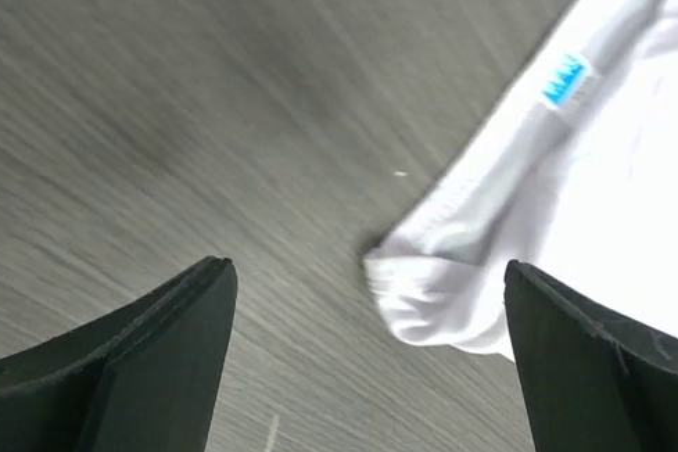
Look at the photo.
Someone facing the camera is told to glance toward the white cloth located at (664, 192). With 12 o'clock straight ahead, should they glance nearer 9 o'clock or 3 o'clock? 9 o'clock
If this photo were rotated a quarter turn clockwise, which part would the white cloth located at (664, 192) end up in, bottom or top? bottom
